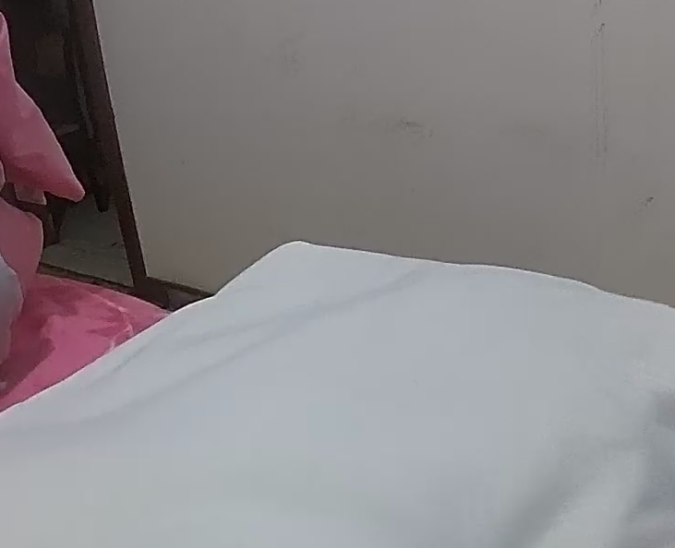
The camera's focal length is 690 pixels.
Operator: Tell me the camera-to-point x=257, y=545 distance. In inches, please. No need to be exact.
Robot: 5
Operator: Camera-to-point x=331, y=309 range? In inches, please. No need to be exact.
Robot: 10
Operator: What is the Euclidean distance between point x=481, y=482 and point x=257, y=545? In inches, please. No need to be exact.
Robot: 2
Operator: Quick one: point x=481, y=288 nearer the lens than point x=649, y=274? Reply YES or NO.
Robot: YES
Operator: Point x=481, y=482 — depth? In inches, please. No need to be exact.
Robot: 6
